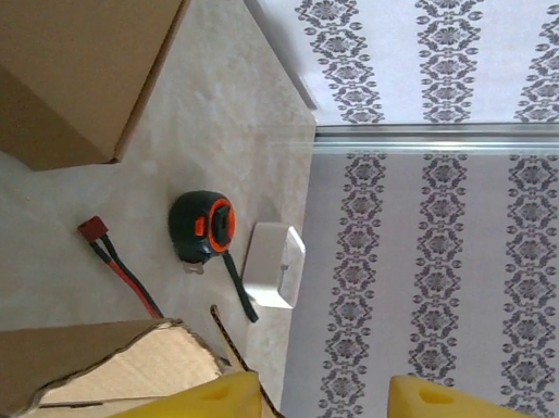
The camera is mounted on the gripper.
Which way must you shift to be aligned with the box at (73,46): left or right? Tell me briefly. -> Left, judging by the image.
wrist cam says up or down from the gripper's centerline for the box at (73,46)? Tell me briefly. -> Up from the camera's view.
